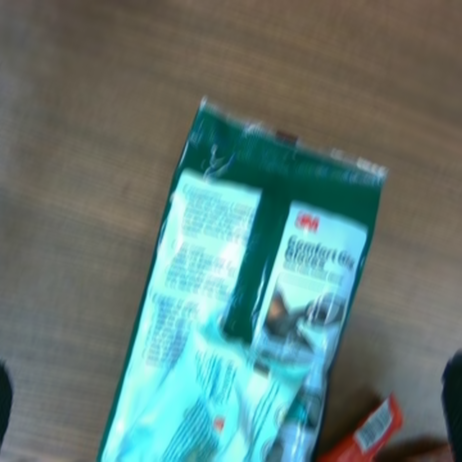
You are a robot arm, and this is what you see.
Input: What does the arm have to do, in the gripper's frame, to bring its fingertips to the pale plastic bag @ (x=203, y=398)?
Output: Left: 13 millimeters; down: 106 millimeters; forward: 90 millimeters.
